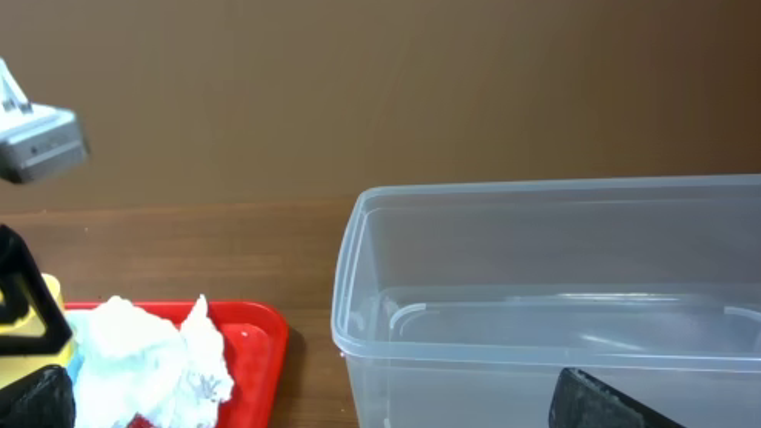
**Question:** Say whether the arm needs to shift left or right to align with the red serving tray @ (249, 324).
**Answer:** From the hand's current position, the red serving tray @ (249, 324) is to the left.

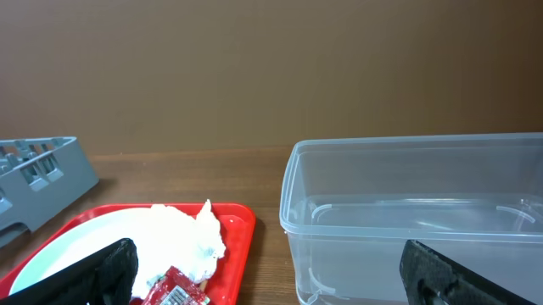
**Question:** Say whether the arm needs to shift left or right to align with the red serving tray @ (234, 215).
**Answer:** From the hand's current position, the red serving tray @ (234, 215) is to the left.

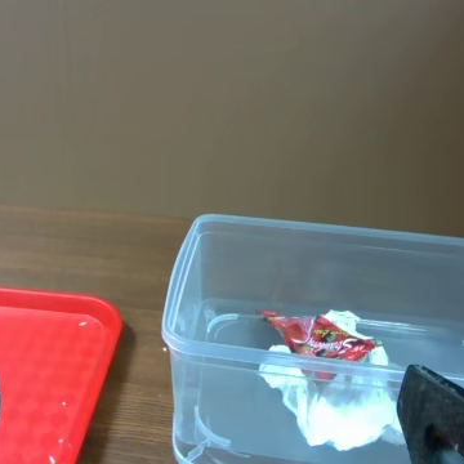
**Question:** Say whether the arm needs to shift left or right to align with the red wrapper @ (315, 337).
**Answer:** From the hand's current position, the red wrapper @ (315, 337) is to the right.

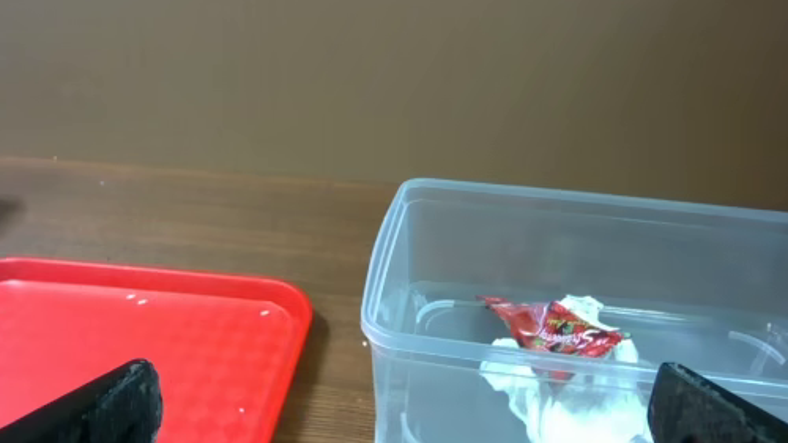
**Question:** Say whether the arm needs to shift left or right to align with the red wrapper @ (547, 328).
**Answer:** From the hand's current position, the red wrapper @ (547, 328) is to the right.

